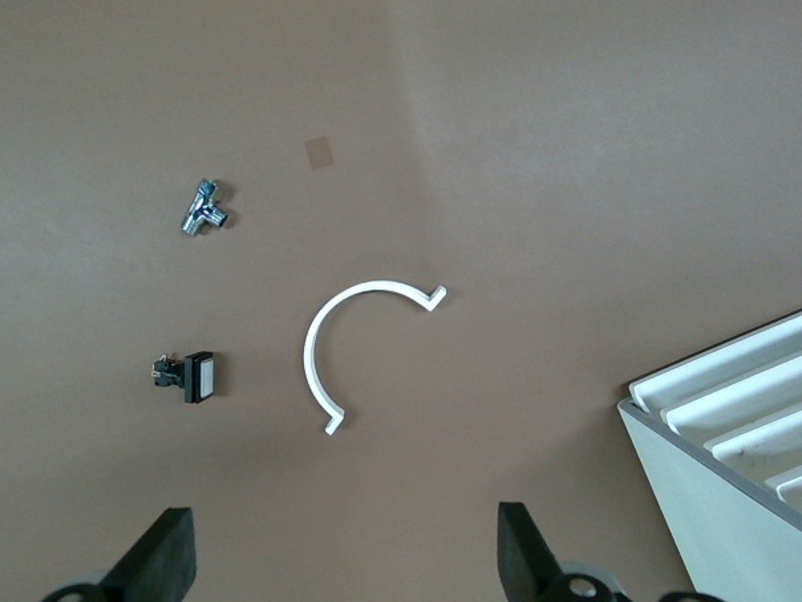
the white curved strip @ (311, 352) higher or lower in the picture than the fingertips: Higher
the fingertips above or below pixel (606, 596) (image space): Above
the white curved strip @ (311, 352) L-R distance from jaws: Left by 6.4 cm
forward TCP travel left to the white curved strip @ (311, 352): 38.1 cm
